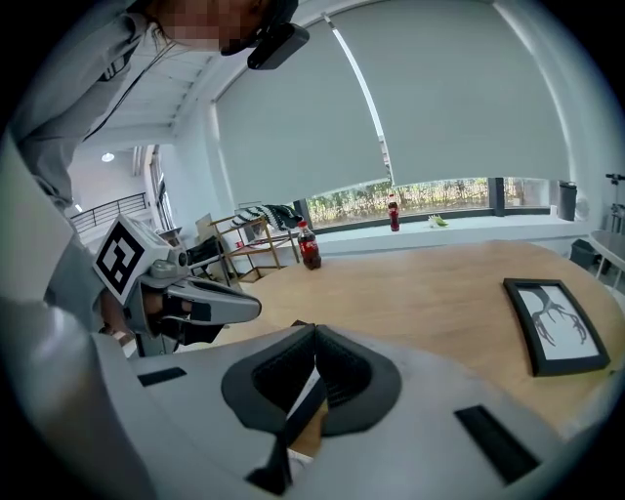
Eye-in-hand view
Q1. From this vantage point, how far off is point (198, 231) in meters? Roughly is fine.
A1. approximately 2.14 meters

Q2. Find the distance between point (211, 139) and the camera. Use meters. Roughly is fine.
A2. approximately 1.44 meters

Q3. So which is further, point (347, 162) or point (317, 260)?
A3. point (347, 162)

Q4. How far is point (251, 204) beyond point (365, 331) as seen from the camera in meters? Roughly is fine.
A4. approximately 0.83 meters

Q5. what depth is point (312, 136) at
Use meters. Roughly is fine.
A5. approximately 1.06 meters

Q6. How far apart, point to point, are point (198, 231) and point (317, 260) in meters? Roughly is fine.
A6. approximately 2.61 meters

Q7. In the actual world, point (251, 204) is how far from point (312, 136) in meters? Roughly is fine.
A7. approximately 0.76 meters

